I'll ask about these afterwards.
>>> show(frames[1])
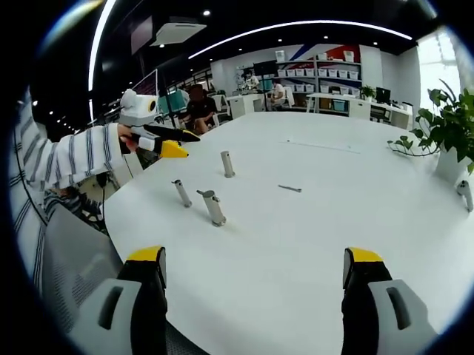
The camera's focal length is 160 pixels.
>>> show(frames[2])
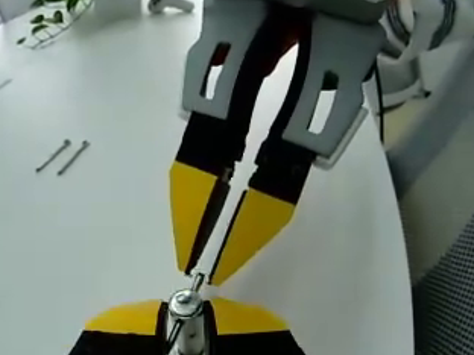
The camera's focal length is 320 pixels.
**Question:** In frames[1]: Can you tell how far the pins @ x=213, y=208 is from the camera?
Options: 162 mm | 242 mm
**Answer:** 242 mm

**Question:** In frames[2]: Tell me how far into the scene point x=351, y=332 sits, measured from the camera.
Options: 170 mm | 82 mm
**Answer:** 170 mm

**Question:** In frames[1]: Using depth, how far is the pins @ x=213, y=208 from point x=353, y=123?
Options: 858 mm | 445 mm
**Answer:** 858 mm

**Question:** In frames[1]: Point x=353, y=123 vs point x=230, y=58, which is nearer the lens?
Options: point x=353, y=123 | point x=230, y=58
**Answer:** point x=353, y=123

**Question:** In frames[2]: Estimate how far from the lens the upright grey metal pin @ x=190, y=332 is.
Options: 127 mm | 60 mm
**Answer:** 127 mm

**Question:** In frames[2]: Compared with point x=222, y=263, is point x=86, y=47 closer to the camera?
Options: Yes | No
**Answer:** No

